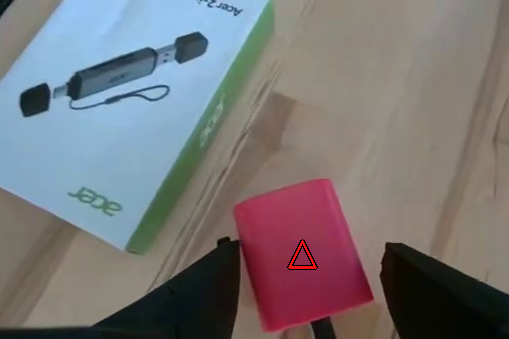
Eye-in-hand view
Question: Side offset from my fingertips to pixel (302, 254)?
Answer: left by 4 millimeters

